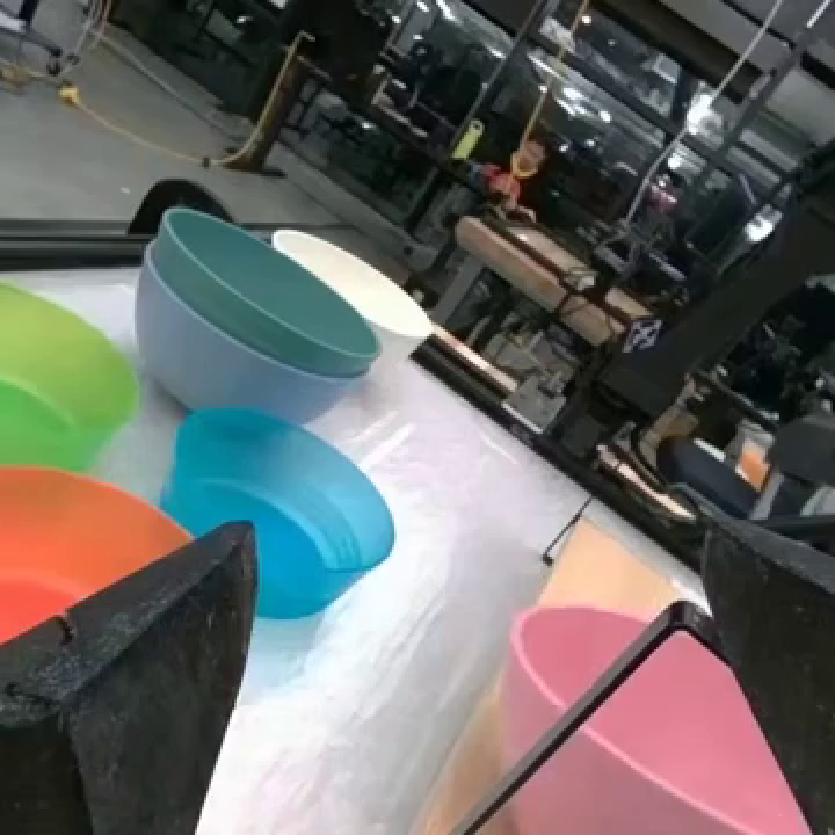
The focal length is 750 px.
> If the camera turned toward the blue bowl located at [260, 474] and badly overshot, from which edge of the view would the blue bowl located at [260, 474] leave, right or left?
right
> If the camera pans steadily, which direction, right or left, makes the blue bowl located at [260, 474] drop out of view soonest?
right
